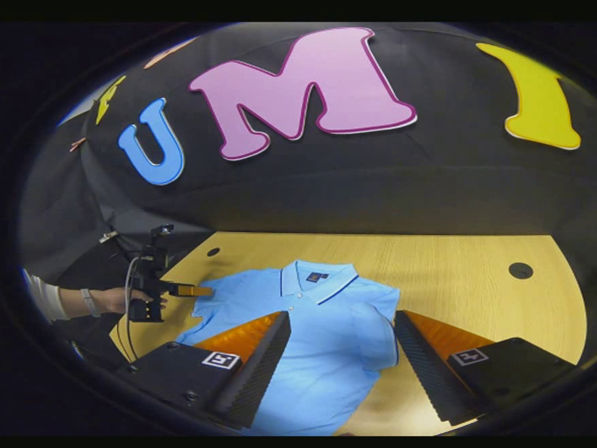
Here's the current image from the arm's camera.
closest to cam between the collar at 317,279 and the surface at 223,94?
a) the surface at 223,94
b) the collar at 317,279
a) the surface at 223,94
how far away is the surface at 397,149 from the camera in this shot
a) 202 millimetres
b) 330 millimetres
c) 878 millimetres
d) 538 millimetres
b) 330 millimetres
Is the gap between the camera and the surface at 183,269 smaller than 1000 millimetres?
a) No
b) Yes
b) Yes
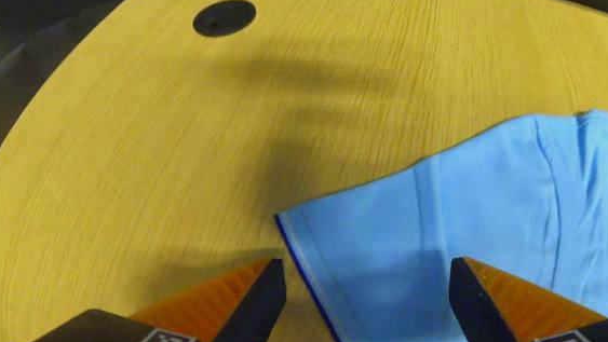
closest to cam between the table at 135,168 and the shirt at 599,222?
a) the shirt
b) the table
a) the shirt
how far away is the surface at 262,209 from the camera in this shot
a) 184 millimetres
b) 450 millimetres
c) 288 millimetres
a) 184 millimetres
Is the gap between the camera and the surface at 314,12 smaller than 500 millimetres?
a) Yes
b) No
a) Yes
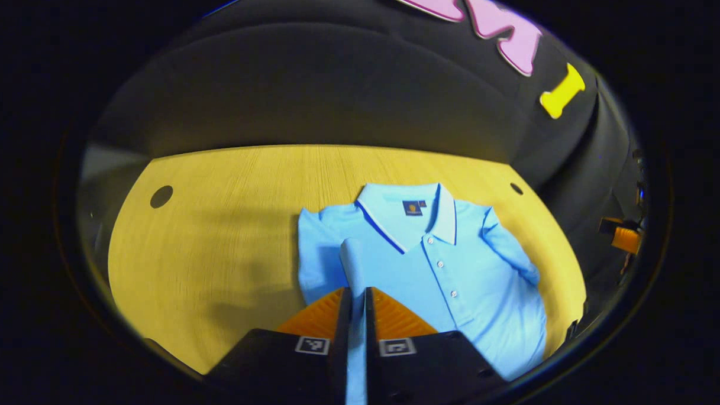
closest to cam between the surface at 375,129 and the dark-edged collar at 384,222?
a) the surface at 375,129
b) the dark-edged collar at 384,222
b) the dark-edged collar at 384,222
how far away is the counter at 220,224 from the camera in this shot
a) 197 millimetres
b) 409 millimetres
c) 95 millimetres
a) 197 millimetres
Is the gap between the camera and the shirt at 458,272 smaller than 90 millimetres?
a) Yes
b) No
b) No
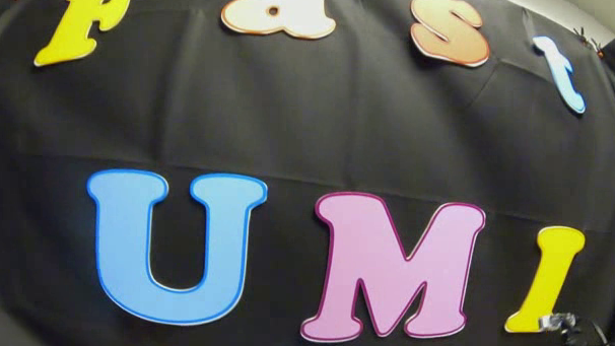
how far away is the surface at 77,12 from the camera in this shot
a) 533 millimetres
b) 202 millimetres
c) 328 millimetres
a) 533 millimetres
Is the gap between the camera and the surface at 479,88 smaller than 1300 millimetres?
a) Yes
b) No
a) Yes
